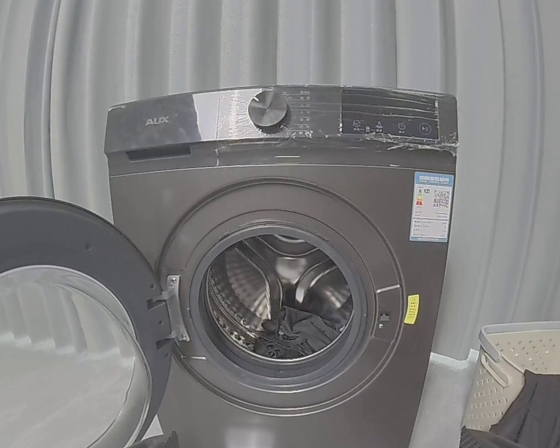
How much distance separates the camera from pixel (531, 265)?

About 96.1 cm.

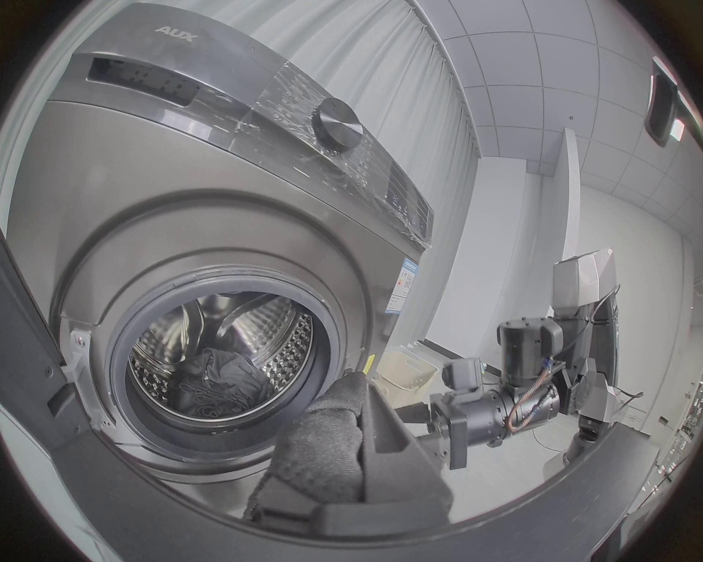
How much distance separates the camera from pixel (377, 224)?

About 26.6 cm.

